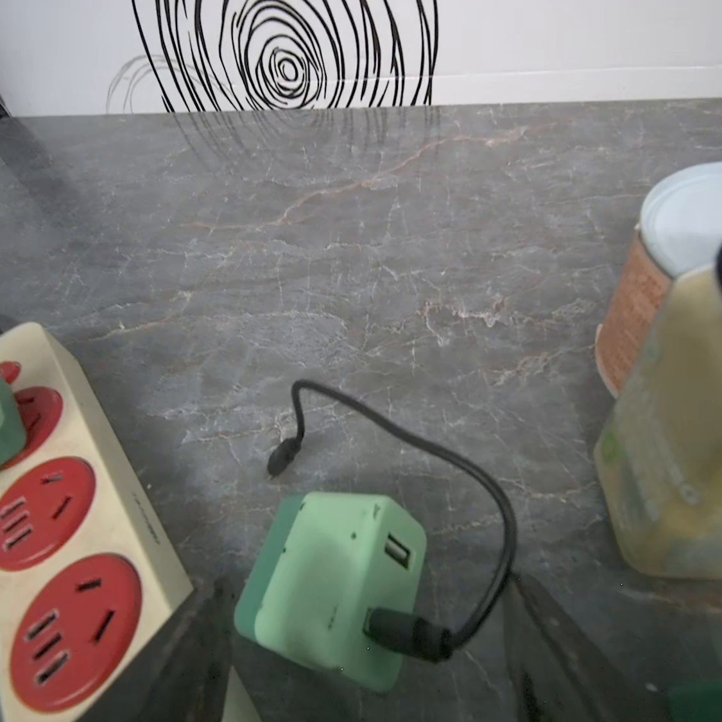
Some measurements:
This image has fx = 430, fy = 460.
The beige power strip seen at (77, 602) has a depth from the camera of 12.6 cm.
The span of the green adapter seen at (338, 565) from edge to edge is 4.5 cm.
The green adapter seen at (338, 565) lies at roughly 11.3 cm from the camera.
